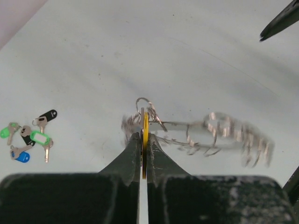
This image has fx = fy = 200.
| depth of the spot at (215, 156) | 15.1 inches |
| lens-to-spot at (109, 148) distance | 16.4 inches |
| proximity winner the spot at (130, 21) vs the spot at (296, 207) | the spot at (296, 207) |
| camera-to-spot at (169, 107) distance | 16.5 inches |
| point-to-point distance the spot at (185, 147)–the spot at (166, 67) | 7.0 inches |
